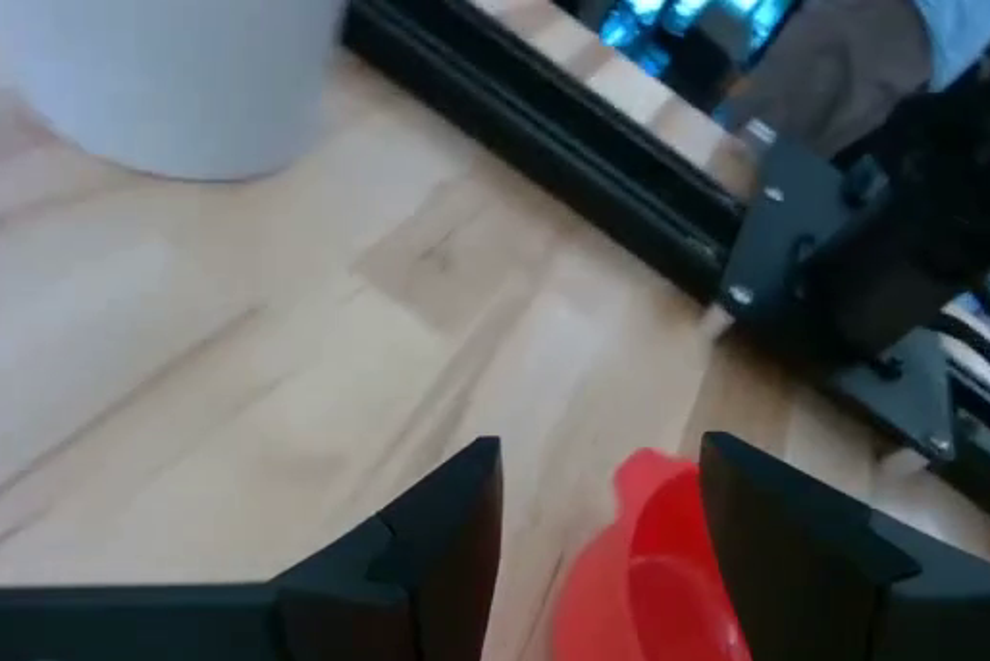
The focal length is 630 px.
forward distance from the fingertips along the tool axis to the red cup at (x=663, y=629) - 4.2cm.
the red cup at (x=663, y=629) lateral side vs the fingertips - Right.
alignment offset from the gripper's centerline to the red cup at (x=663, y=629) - 2.4cm to the right, 7.8cm down.
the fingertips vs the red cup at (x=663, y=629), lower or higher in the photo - Higher.
